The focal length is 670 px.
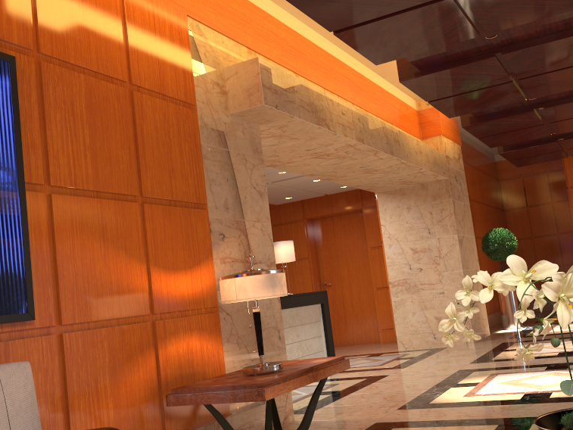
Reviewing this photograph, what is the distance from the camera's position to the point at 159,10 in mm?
5150

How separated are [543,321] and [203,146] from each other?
4.13 meters

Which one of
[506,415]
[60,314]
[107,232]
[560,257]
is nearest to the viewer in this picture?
[60,314]

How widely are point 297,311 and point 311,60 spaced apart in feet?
12.5

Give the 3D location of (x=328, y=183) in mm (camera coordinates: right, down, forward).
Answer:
(708, -533, 11357)

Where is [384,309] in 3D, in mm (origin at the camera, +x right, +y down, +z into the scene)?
(1905, 1824, 12913)

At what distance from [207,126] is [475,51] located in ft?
10.2

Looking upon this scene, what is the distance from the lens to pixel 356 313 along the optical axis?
13569mm

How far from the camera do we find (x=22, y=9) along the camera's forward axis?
395 cm

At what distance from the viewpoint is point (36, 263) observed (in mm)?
3728

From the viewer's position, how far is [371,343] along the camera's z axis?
13.4 meters

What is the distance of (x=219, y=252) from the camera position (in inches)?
213

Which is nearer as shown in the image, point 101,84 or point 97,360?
point 97,360

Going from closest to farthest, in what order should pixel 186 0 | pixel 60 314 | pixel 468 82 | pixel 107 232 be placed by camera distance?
pixel 60 314
pixel 107 232
pixel 186 0
pixel 468 82

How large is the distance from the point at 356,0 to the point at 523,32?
228 centimetres

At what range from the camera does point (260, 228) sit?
19.8 ft

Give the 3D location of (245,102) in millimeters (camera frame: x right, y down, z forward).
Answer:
(-352, -972, 5819)

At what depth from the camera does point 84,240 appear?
4071mm

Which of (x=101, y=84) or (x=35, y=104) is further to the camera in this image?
(x=101, y=84)

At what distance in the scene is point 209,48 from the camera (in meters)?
5.79

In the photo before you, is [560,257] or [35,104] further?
[560,257]

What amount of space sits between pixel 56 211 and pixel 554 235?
15190 millimetres

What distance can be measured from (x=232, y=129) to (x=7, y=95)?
2.44 m
